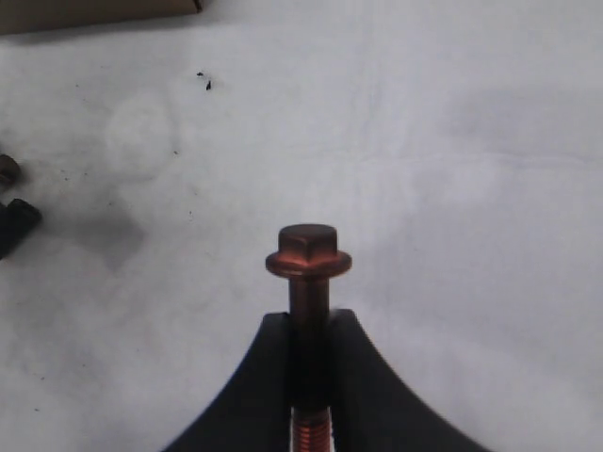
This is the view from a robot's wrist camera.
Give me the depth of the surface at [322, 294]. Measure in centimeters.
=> 9.8 cm.
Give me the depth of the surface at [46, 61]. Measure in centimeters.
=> 29.1 cm.
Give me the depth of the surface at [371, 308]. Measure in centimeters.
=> 24.2 cm.
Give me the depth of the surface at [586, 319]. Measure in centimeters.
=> 23.1 cm.
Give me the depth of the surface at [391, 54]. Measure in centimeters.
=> 27.5 cm.
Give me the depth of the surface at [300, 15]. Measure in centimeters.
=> 28.5 cm.
